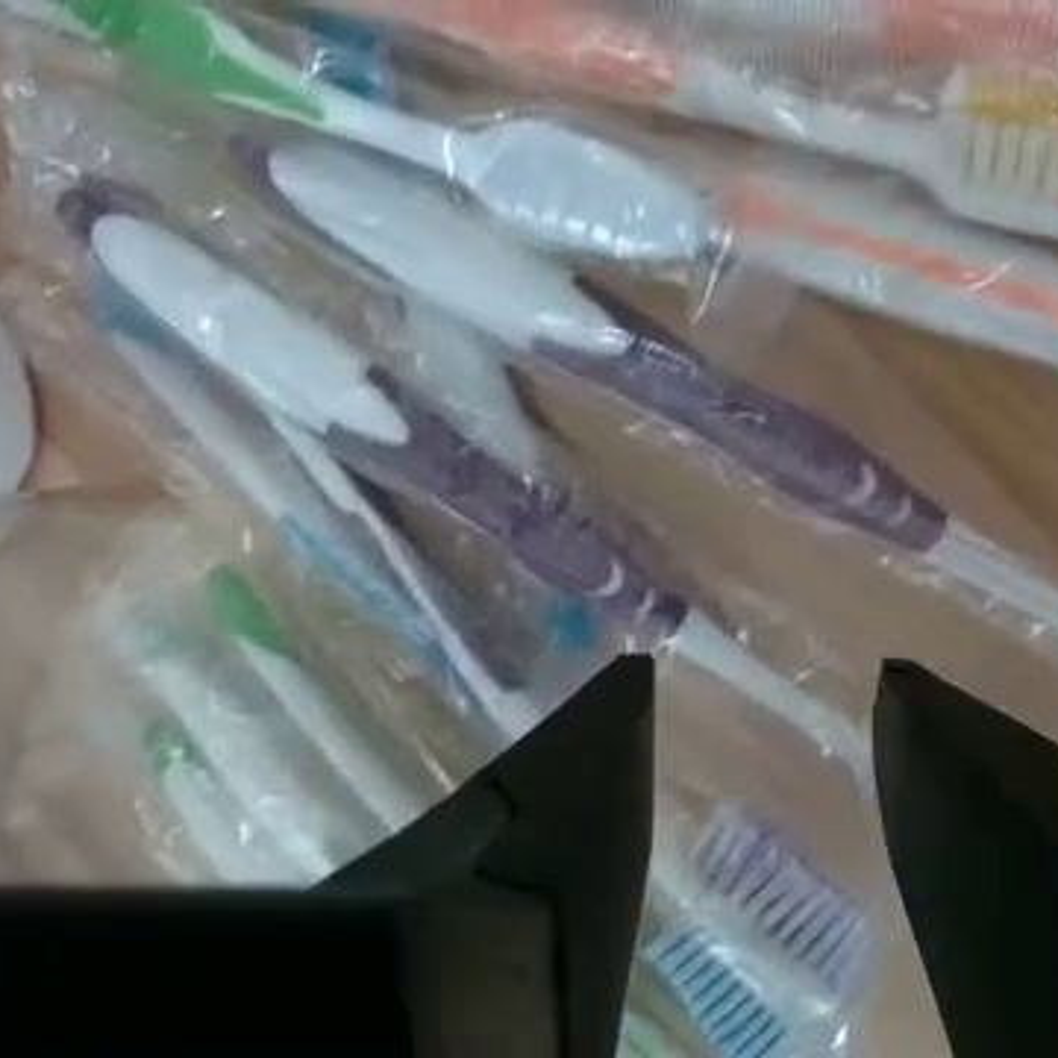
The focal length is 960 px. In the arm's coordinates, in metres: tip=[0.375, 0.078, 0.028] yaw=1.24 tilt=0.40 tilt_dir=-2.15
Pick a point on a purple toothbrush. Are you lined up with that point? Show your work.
Purple toothbrush: pixel (706, 427)
Going straight down, the gripper lands at: (838, 598)
Gap right in the picture ≈ -0.020 m
Gap up in the picture ≈ 0.025 m
Picture right, in the arm's axes = (cos(yaw), sin(yaw)) = (cos(1.24), sin(1.24)) = (0.325, 0.946)
Picture up, in the arm's axes = (-sin(yaw), cos(yaw)) = (-0.946, 0.325)
Move = gap right * picture right + gap up * picture up = -0.020 * (0.325, 0.946) + 0.025 * (-0.946, 0.325) = (-0.030, -0.011) m
New position = tip + move = (0.375, 0.078) + (-0.030, -0.011) = (0.345, 0.067) m
Length of the move = sqrt((-0.030)^2 + (-0.011)^2) = 0.032 m
Lined up (within 0.02 m)? 0.032 >= 0.02, so no
